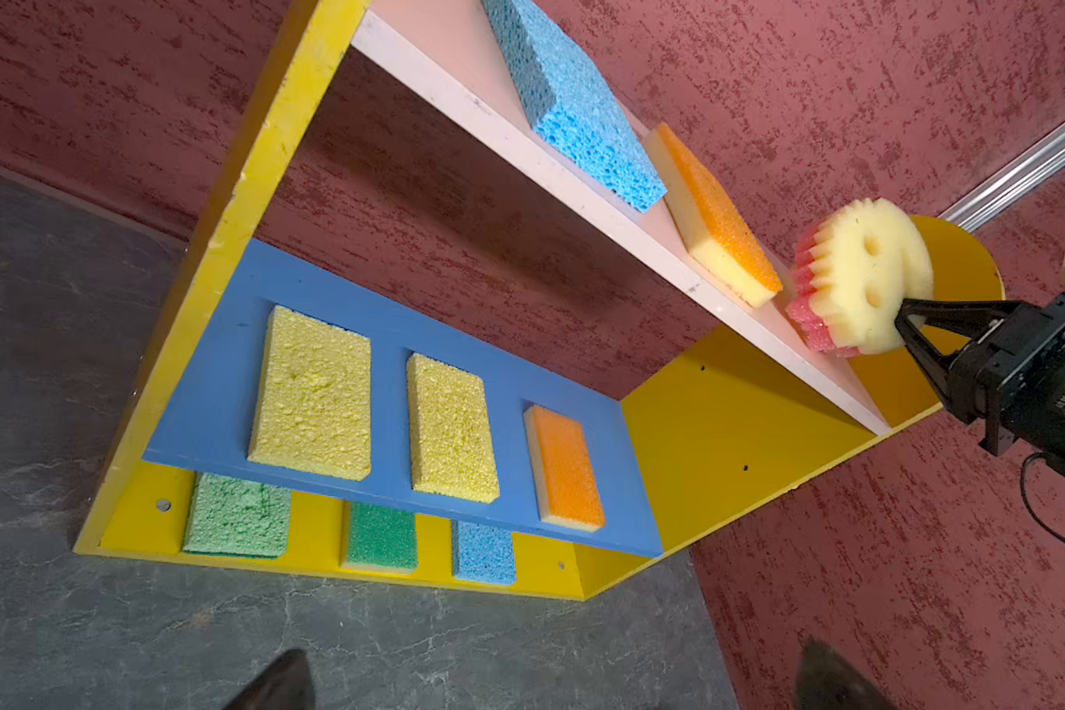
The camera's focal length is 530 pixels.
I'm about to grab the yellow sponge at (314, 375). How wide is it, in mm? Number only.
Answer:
75
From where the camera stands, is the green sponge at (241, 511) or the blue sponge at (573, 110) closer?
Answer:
blue sponge
